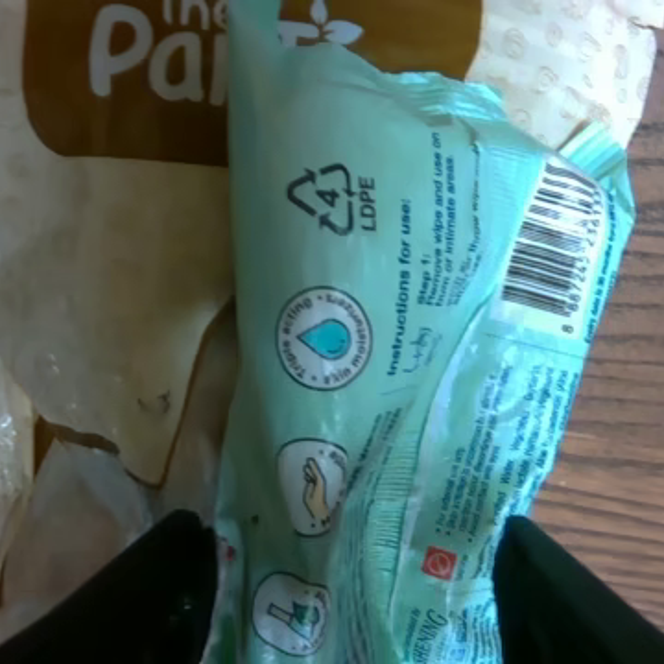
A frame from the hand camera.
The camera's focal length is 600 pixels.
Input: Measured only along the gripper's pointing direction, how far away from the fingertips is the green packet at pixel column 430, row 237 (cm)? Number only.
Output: 1.2
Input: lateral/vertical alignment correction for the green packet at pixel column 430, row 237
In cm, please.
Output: 1.3 right, then 4.7 up
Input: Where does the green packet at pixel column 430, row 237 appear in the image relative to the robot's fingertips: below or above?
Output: above
